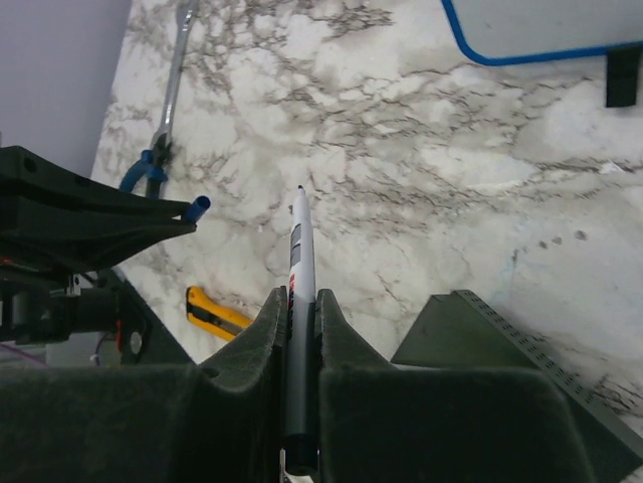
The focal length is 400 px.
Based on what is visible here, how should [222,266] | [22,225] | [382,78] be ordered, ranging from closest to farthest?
[22,225] < [382,78] < [222,266]

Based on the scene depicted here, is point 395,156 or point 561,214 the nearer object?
point 561,214

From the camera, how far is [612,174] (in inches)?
8.00

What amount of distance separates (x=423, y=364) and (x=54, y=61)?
2.449 ft

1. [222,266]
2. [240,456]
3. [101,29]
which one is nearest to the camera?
[240,456]

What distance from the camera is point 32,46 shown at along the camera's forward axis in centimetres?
61.1

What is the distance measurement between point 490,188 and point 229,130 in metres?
0.294

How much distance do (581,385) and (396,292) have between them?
12.1cm

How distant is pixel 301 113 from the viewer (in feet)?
1.178

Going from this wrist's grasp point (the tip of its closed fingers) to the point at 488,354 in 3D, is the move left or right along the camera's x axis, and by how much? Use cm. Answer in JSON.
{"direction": "right", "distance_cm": 8.4}

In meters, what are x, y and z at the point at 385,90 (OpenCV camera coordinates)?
(0.047, -0.118, 0.301)

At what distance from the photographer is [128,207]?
0.866 ft

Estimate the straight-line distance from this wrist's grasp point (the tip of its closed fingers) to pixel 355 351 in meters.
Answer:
0.064

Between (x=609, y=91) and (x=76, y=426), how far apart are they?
0.799 feet

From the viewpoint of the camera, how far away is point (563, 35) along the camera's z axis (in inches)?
7.65

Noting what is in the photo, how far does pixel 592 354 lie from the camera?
203mm

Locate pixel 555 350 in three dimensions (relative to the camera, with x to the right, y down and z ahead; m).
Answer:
(0.126, 0.058, 0.214)

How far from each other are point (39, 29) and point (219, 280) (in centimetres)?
53.4

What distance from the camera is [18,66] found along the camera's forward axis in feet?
2.003

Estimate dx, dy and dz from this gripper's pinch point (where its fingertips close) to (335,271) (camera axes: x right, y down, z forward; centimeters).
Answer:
(1.4, 0.2, 17.1)

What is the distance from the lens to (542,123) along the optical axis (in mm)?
227

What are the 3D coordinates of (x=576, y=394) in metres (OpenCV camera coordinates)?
(0.111, 0.066, 0.171)

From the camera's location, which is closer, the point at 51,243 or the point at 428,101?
the point at 51,243

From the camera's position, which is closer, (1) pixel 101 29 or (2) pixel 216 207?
(2) pixel 216 207

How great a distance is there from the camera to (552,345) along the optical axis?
0.706 ft

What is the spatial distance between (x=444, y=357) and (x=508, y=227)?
3.57 inches

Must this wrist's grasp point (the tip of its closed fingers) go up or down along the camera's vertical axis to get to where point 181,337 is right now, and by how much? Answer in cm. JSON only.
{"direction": "down", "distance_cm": 9.0}
